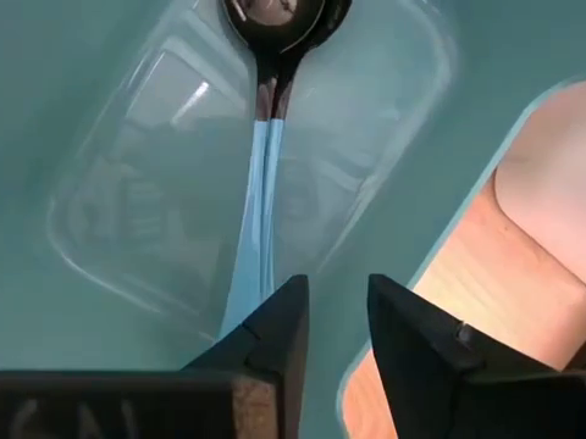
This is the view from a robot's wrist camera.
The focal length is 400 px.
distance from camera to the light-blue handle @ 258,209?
About 168 millimetres.
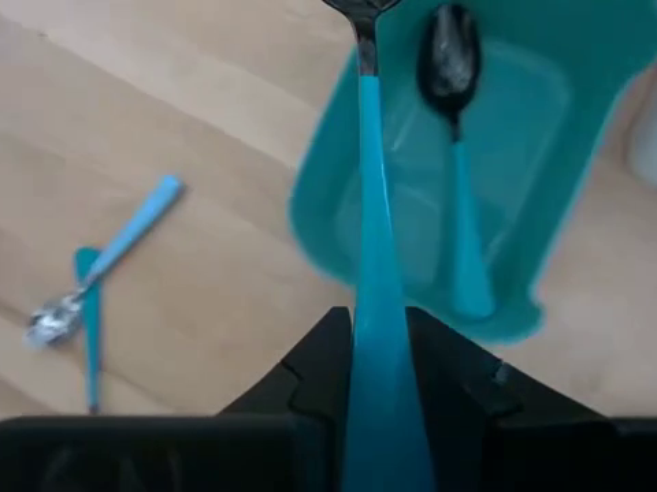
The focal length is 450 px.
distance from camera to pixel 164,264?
About 318 millimetres.
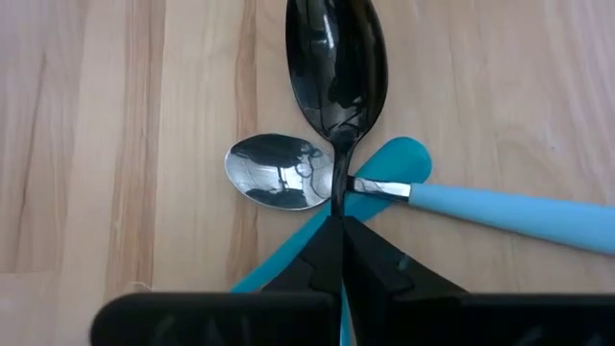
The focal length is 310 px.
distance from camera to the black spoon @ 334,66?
About 114 millimetres.
